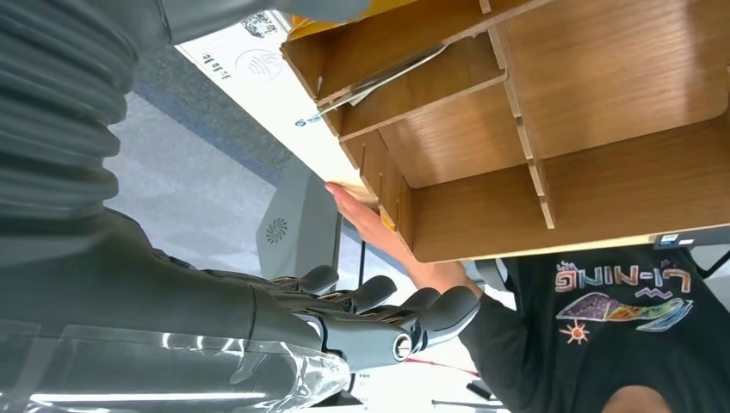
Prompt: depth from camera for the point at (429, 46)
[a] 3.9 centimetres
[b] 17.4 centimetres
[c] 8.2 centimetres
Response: b

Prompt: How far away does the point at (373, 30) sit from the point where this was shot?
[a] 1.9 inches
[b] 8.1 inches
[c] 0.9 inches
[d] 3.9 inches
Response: b

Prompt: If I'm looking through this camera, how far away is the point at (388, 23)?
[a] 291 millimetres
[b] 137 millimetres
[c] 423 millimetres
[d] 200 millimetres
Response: d

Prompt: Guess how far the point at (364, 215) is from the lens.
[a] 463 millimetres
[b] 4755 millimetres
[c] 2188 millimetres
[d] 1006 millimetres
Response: a

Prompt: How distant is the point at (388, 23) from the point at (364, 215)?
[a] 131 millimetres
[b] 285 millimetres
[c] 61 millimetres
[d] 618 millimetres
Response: b

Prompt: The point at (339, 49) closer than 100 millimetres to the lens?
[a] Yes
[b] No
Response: b

